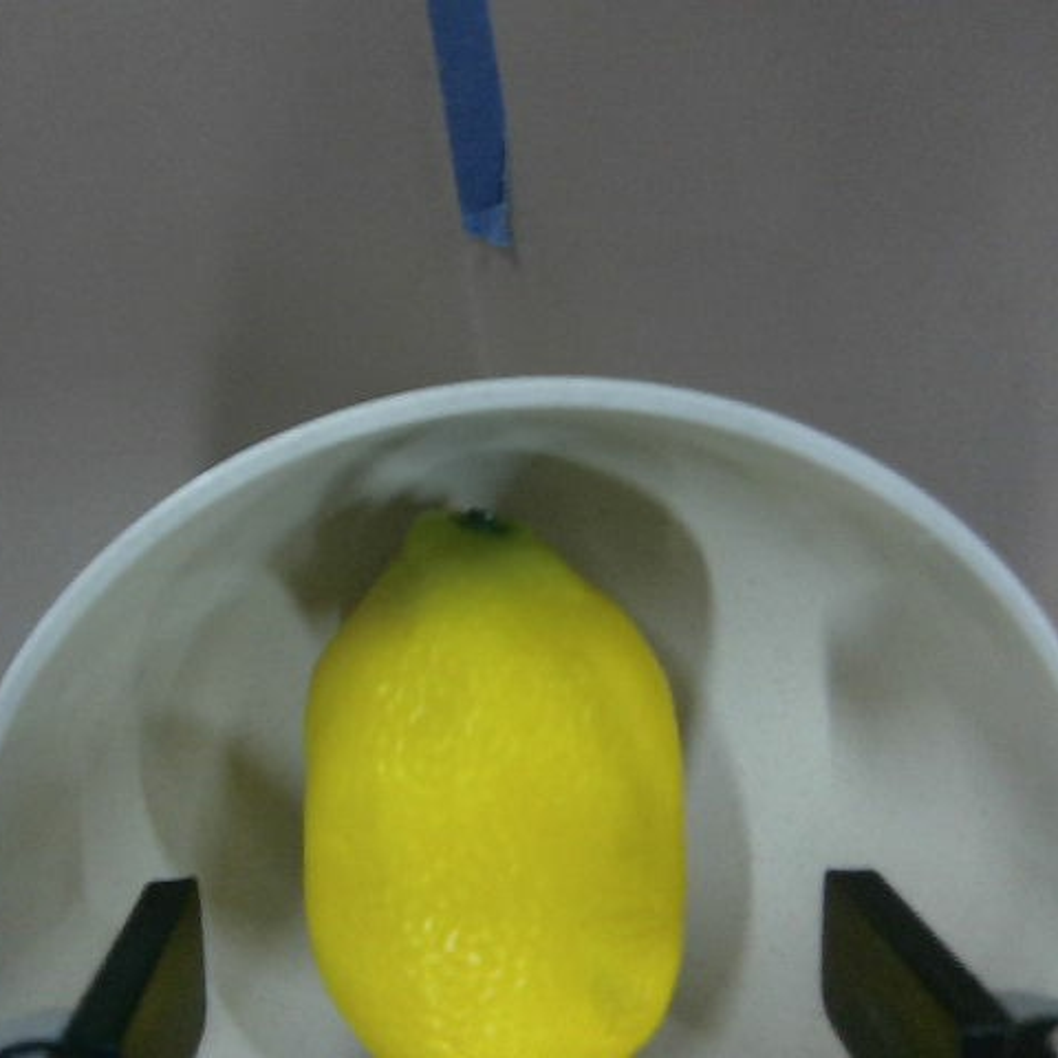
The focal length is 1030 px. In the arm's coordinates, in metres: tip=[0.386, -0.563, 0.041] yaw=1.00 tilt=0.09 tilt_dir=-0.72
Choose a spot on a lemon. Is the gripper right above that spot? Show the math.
Lemon: pixel (497, 810)
Where the gripper would land: (505, 898)
Gap right in the picture ≈ -0.002 m
Gap up in the picture ≈ 0.021 m
Picture right, in the arm's axes = (cos(yaw), sin(yaw)) = (cos(1.00), sin(1.00)) = (0.540, 0.841)
Picture up, in the arm's axes = (-sin(yaw), cos(yaw)) = (-0.841, 0.540)
Move = gap right · picture right + gap up · picture up = -0.002 · (0.540, 0.841) + 0.021 · (-0.841, 0.540) = (-0.019, 0.010) m
New position = tip + move = (0.386, -0.563) + (-0.019, 0.010) = (0.367, -0.553) m
Length of the move = √((-0.019)² + 0.010²) = 0.021 m
Lined up (within 0.02 m)? 0.021 ≥ 0.02, so no
